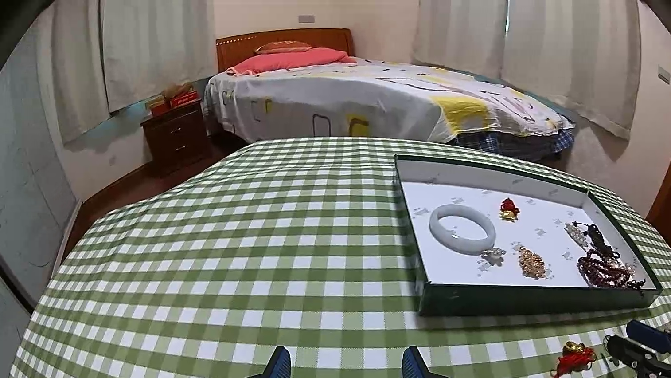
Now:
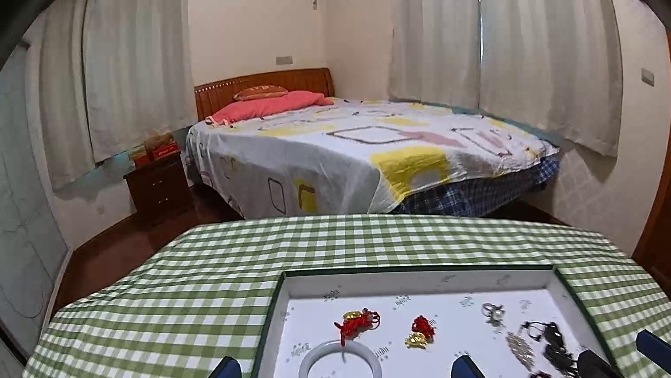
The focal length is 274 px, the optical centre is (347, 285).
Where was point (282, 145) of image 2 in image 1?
[333, 84]
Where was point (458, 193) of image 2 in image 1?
[495, 141]
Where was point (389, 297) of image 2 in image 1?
[476, 189]
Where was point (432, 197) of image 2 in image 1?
[474, 140]
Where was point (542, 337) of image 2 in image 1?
[587, 234]
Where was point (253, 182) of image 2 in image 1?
[292, 121]
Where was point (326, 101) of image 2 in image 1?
[349, 59]
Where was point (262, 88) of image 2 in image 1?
[285, 43]
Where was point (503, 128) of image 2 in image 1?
[524, 98]
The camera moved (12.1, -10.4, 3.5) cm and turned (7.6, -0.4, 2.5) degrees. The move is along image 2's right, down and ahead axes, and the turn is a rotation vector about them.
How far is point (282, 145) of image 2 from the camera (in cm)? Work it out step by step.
Match in image 1: (333, 84)
Lens distortion: too large to triangulate
Depth ≈ 67.3 cm
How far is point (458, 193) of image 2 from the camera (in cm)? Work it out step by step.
Match in image 1: (495, 141)
Lens distortion: too large to triangulate
Depth ≈ 61.5 cm
